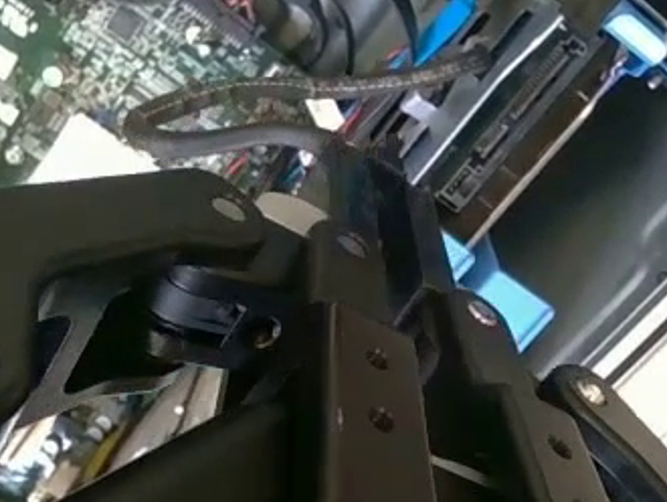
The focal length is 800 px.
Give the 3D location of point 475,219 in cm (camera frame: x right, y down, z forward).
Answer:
(3.9, -0.9, 22.1)

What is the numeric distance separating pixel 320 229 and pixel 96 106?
0.252 meters

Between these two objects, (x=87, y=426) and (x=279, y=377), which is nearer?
(x=279, y=377)

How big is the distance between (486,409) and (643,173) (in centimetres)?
18.7

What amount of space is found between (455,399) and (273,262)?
3.2 cm

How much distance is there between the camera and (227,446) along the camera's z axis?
82 mm

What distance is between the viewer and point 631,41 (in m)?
0.192

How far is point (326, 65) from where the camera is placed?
34.2cm

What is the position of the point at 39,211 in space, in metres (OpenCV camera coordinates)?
(-0.034, -0.005, 0.092)

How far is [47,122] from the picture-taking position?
350mm

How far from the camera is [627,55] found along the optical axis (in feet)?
0.671

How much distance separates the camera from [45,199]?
0.309 ft

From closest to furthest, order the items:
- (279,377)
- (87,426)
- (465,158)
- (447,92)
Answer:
(279,377), (465,158), (447,92), (87,426)

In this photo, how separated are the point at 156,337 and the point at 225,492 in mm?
36

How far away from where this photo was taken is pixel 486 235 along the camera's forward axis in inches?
9.26

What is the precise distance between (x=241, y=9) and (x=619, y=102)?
15.4cm

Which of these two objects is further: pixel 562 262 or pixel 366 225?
pixel 562 262

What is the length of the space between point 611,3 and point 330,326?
0.106 meters

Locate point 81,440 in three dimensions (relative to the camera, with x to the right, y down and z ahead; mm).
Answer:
(-127, 96, 408)

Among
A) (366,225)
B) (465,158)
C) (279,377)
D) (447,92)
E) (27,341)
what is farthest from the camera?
(447,92)

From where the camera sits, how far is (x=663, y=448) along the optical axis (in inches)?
4.37

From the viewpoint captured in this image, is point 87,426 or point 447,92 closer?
point 447,92

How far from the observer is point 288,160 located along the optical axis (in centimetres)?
31.0
